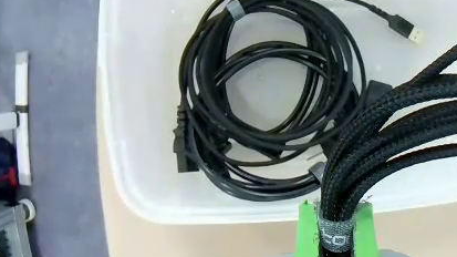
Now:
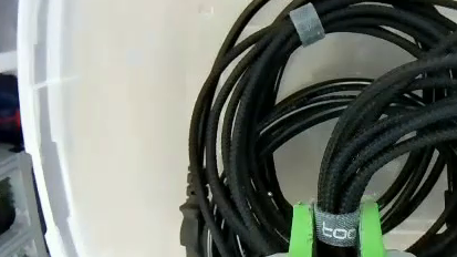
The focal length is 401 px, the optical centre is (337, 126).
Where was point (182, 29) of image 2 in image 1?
[170, 28]
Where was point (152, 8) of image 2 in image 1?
[155, 13]
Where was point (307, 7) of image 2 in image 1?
[234, 1]
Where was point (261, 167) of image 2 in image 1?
[218, 90]
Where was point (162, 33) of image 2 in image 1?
[159, 30]
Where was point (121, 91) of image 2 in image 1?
[139, 56]
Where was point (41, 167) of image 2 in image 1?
[107, 71]
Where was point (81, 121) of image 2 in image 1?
[123, 59]
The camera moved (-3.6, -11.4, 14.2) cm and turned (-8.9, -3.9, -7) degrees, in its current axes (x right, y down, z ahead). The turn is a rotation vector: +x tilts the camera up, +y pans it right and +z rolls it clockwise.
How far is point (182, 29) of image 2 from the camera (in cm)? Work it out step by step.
Match in image 1: (170, 28)
Lens distortion: too large to triangulate
Depth by eye ~ 20.5 cm
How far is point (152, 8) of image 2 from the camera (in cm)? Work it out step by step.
Match in image 1: (155, 13)
Lens distortion: too large to triangulate
Depth by eye ~ 17.7 cm
